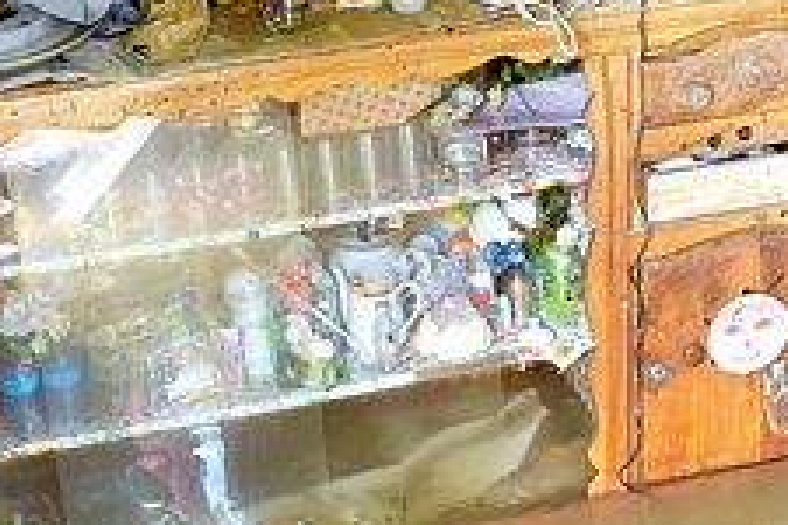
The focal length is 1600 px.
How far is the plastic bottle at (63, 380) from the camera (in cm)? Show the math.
Endpoints: (59, 339), (67, 434)
Actual size ≈ 17.9 cm
Apparent size = √((67 - 59)² + (434 - 339)²) = 95 px
Distance from the camera = focal length × actual size / apparent size = 1600 × 17.9 / 95 = 301.5 cm
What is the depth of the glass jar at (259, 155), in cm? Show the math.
Endpoints: (258, 101), (266, 224)
Actual size ≈ 23.1 cm
Apparent size = √((266 - 258)² + (224 - 101)²) = 123 px
Distance from the camera = focal length × actual size / apparent size = 1600 × 23.1 / 123 = 300.5 cm
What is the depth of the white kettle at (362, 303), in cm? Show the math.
Endpoints: (363, 229), (375, 374)
Actual size ≈ 28.5 cm
Apparent size = √((375 - 363)² + (374 - 229)²) = 145 px
Distance from the camera = focal length × actual size / apparent size = 1600 × 28.5 / 145 = 314.5 cm
